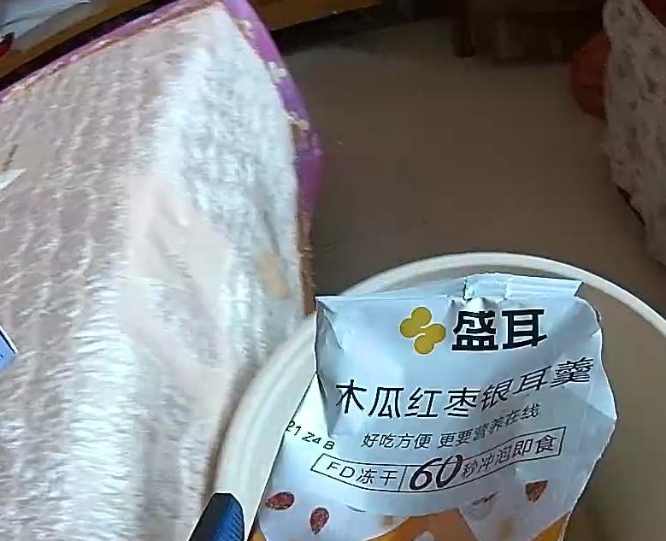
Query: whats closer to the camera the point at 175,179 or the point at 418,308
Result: the point at 418,308
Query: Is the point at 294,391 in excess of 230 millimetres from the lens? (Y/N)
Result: Y
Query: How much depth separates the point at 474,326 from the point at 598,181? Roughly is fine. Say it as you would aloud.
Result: seven hundred thirty-nine millimetres
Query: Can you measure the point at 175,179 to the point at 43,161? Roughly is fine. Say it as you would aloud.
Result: one hundred fifty-nine millimetres
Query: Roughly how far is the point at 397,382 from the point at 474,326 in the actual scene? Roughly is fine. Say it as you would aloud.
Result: twenty-four millimetres
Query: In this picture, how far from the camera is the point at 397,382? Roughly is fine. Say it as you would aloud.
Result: one hundred twenty-five millimetres
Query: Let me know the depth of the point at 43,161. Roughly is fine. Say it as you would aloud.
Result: three hundred ninety-seven millimetres
